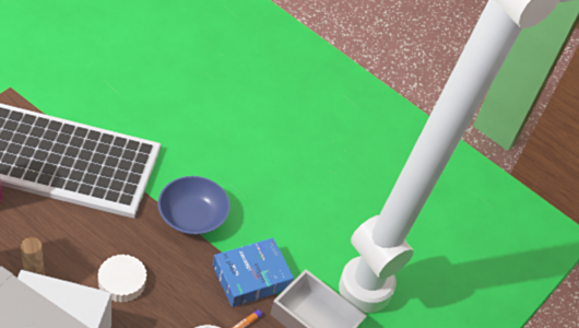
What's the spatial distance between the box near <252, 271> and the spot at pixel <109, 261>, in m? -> It's about 0.2 m.
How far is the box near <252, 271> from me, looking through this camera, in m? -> About 1.3 m from the camera.
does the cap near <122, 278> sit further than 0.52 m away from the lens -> yes
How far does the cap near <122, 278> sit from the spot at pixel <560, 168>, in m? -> Best guess: 1.5 m.
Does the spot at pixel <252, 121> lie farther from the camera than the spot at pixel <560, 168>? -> no
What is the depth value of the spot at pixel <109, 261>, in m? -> Close to 1.2 m.
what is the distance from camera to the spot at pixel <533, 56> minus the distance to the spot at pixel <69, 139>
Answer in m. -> 1.1 m behind.
